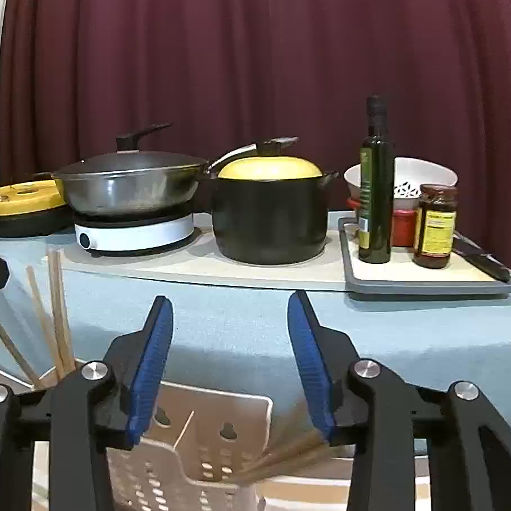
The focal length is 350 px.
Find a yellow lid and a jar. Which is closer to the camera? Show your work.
Yellow lid: pixel (248, 168), depth ≈ 56.8 cm
Jar: pixel (436, 217), depth ≈ 45.7 cm
Compare the depths: 45.7 < 56.8
Answer: jar
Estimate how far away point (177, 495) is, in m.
0.198
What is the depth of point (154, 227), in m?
0.611
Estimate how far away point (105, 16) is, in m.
0.911
